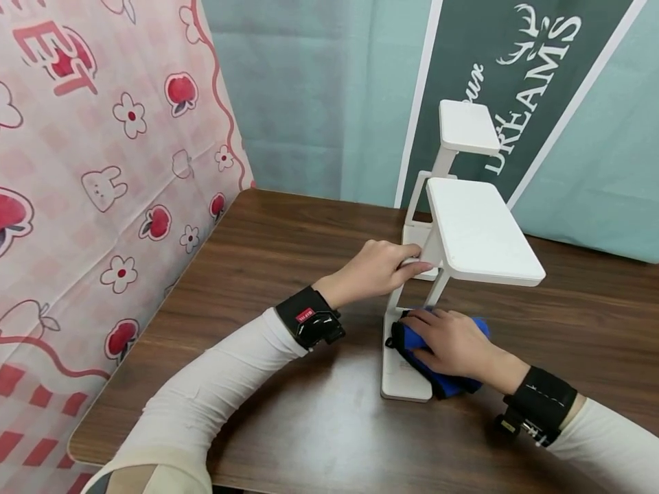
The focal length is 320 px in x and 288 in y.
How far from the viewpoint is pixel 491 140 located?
1.265 feet

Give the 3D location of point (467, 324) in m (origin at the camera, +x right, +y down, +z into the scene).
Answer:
(0.193, 0.120, 0.427)

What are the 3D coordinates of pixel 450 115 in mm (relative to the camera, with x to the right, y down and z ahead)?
(168, -202, 426)

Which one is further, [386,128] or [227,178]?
[227,178]

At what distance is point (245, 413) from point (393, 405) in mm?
203

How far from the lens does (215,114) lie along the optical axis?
643 millimetres

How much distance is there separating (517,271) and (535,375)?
0.23 metres

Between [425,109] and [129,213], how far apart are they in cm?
52.4

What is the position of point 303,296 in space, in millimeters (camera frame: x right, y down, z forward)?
(-31, 66, 389)

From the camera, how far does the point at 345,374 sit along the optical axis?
0.47 metres

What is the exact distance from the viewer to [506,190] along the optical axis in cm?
64.5

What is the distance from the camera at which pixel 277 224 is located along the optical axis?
70.3 centimetres

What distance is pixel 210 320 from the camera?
53.9cm

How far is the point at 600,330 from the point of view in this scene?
0.52m

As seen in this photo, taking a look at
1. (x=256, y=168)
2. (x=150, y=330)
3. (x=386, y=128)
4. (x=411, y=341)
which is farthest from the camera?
(x=256, y=168)

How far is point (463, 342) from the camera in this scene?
39.7cm

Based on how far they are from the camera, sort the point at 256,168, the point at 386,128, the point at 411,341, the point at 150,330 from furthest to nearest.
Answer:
the point at 256,168, the point at 386,128, the point at 150,330, the point at 411,341

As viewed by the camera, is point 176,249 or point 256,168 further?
point 256,168

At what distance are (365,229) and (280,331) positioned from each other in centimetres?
39.5

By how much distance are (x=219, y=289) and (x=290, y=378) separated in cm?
22.0

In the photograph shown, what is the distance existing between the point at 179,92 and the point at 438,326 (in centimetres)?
58.6

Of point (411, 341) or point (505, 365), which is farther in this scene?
point (411, 341)

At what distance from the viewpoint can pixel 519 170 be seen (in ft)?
1.99
